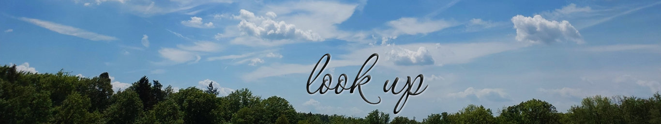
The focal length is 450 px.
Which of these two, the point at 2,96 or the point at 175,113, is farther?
the point at 175,113

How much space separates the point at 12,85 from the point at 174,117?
24.0 metres

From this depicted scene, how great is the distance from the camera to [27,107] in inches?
1964

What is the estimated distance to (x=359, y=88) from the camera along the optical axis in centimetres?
3606

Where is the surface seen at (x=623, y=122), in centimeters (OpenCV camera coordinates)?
(4822, 999, 7381)

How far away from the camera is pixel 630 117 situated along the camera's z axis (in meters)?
72.6

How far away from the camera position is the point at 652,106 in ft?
234

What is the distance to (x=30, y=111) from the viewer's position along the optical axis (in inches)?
2009

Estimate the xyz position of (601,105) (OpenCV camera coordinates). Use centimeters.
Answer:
(4649, 751, 7688)

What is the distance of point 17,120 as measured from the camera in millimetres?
48312

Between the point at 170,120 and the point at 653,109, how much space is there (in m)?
72.5

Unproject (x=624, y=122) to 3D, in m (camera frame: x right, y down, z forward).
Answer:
(48.34, 9.89, 73.62)

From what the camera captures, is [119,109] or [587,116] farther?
[587,116]

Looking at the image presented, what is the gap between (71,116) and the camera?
54.8 m

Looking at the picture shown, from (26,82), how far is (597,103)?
3558 inches

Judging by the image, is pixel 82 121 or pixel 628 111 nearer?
pixel 82 121

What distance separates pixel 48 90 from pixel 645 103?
96.7 meters

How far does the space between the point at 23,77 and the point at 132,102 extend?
15.1 meters

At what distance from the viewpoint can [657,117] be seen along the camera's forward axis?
65875 millimetres

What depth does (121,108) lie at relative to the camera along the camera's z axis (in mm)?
63562

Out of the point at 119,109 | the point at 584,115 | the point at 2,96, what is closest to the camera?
the point at 2,96

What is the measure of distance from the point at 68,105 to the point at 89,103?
7.58 m

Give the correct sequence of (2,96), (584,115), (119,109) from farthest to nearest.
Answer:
(584,115)
(119,109)
(2,96)
